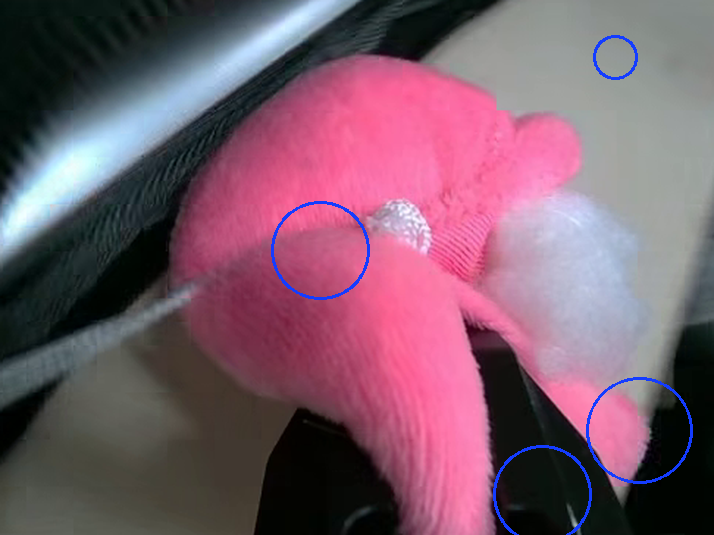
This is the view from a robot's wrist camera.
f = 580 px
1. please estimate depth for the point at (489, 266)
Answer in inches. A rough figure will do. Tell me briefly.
Roughly 4 inches from the viewpoint.
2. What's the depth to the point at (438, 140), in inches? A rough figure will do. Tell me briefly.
4 inches.
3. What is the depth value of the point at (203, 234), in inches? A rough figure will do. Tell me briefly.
Somewhere near 3 inches.
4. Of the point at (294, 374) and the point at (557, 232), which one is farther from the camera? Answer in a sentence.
That's the point at (557, 232).
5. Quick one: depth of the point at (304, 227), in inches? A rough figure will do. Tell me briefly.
3 inches.
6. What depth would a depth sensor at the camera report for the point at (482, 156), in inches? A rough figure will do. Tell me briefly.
4 inches or so.
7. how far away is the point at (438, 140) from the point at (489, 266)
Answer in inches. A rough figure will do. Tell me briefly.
Estimated: 1 inch.
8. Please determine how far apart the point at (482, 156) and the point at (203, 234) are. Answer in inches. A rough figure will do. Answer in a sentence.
It's about 2 inches.
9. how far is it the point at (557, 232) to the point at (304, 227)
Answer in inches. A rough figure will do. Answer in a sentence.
They're about 2 inches apart.
